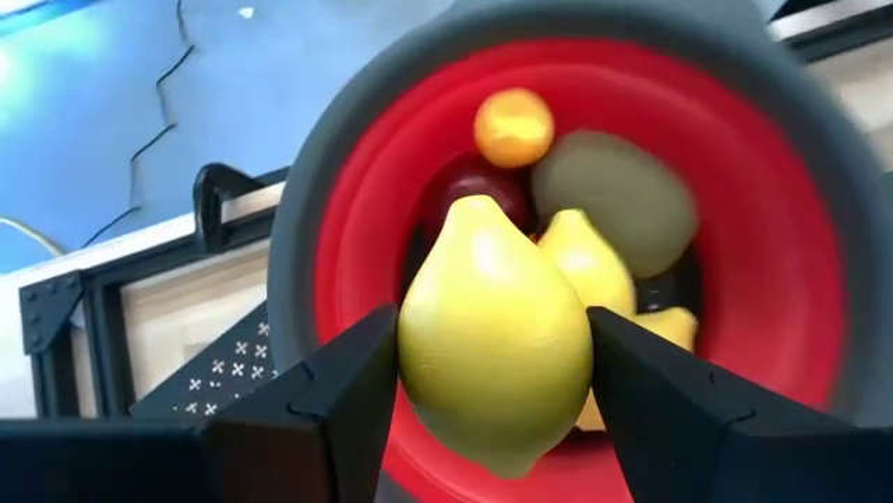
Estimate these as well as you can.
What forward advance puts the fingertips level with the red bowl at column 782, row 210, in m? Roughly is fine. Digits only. 0.06
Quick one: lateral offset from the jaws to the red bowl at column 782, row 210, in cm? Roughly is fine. 11 right
